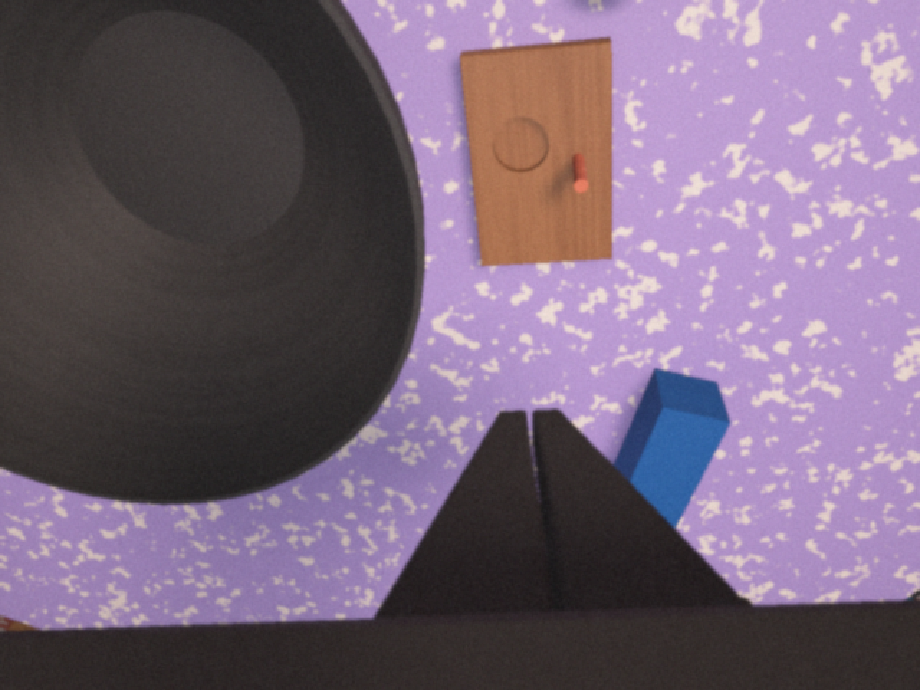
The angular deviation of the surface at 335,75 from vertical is 39°.
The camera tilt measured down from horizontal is 57°.
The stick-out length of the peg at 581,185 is 3 cm.
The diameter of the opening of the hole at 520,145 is 2 cm.
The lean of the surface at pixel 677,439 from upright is 90°.
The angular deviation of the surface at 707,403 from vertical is 0°.
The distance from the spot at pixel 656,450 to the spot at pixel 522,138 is 16 cm.
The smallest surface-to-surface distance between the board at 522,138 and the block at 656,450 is 7 cm.
